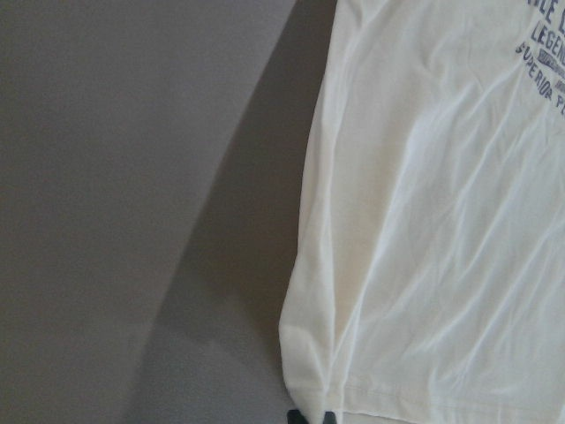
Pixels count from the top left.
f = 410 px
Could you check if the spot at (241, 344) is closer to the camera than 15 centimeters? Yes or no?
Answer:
No
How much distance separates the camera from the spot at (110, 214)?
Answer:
16.2 centimeters
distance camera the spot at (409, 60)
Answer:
21.8 centimeters
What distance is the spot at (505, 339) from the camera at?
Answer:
28.7 centimeters
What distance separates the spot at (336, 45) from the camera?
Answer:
19.7 centimeters
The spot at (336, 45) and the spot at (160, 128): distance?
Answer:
9.4 centimeters
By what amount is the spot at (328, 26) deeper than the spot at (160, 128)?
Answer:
2.9 centimeters
